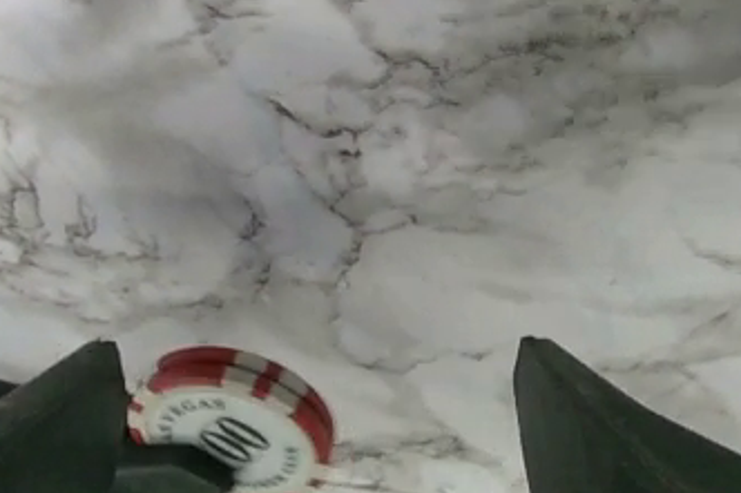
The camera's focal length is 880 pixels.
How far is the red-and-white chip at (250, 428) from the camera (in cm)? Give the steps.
Actual size ≈ 3.6 cm
Endpoints: (156, 370), (319, 471)
Apparent size = √((319 - 156)² + (471 - 370)²) = 192 px
Distance = focal length × actual size / apparent size = 880 × 3.6 / 192 = 16.5 cm
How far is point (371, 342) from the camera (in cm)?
27.8
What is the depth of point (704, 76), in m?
0.169
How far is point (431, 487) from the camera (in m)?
0.315
